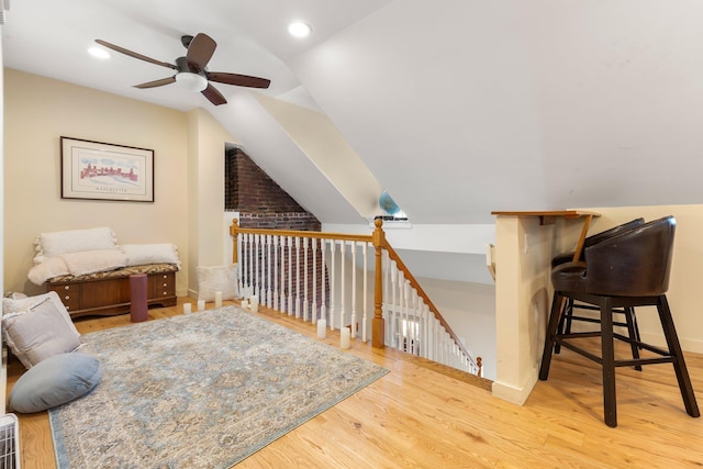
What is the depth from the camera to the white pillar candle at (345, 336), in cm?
275.6
